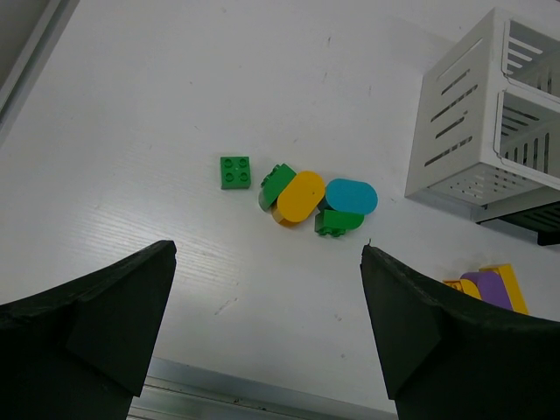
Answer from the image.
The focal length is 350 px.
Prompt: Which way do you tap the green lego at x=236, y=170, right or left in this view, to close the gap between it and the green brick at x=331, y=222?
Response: Right.

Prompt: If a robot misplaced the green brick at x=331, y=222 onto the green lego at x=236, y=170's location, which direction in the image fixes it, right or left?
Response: Right.

